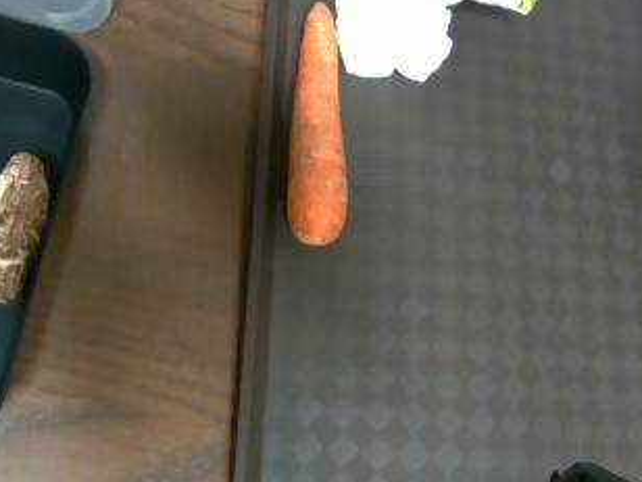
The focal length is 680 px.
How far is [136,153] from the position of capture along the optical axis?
12.93 inches

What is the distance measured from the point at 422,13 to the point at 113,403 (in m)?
0.268

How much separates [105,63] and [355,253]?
6.30 inches

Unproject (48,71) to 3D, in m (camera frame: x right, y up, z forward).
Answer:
(-0.133, 0.083, 0.318)

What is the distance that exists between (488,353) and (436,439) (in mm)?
53

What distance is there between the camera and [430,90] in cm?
39.2

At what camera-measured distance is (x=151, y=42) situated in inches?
13.73

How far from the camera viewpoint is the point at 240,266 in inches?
12.92

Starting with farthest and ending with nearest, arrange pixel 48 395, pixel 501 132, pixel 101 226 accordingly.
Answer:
pixel 501 132 > pixel 101 226 > pixel 48 395

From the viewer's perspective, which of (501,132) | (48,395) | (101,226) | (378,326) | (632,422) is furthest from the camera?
(501,132)

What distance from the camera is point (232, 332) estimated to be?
317 millimetres

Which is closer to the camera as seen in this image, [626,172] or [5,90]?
[5,90]

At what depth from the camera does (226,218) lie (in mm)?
333

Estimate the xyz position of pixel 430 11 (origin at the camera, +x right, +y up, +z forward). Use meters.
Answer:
(0.060, 0.129, 0.397)

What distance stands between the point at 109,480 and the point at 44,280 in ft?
0.309

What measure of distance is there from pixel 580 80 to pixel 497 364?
7.25 inches

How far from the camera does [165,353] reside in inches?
11.98

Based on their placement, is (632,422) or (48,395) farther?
(632,422)

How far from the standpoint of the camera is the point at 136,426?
11.45 inches

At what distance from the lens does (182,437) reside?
296 millimetres

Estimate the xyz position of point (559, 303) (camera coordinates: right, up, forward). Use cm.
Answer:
(12.4, -3.3, 37.6)
